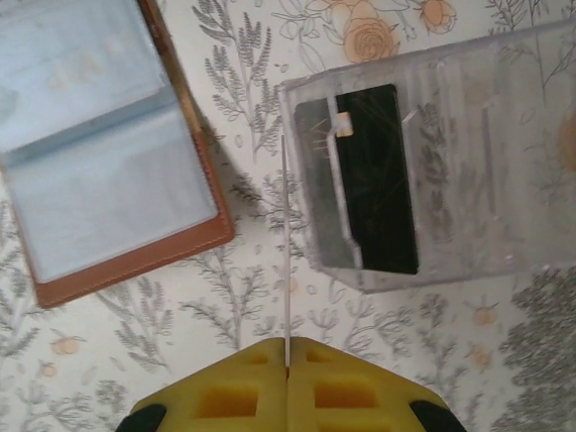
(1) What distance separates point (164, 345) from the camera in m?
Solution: ~0.232 m.
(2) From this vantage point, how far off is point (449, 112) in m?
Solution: ~0.217 m.
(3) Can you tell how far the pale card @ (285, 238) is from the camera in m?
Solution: ~0.224 m.
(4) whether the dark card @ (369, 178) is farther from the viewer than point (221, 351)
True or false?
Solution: False.
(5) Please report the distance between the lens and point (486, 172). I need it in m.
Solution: ~0.226 m.
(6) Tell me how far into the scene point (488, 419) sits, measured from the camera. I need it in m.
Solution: ~0.265 m.
